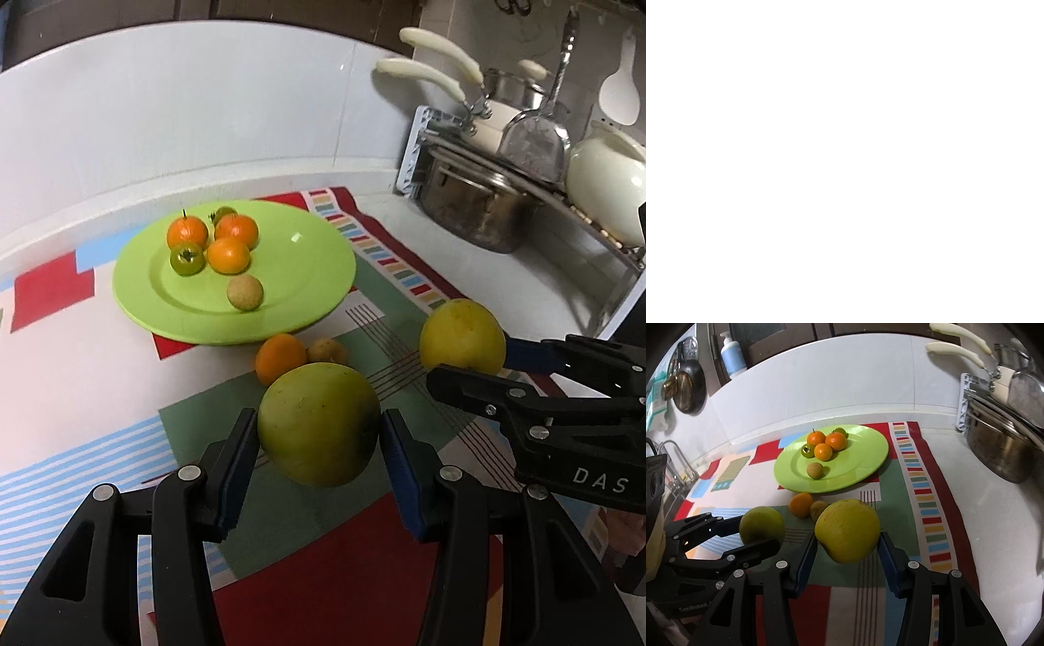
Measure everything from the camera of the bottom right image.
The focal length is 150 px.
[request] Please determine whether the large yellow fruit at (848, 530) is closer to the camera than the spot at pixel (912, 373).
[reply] Yes
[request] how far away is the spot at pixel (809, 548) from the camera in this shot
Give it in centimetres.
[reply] About 9.8 centimetres
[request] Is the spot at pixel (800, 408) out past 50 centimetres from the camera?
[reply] No
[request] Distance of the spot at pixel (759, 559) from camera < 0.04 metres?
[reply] No
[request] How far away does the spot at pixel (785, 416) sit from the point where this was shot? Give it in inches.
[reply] About 13.9 inches
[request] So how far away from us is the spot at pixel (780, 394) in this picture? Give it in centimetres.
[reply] About 30.3 centimetres
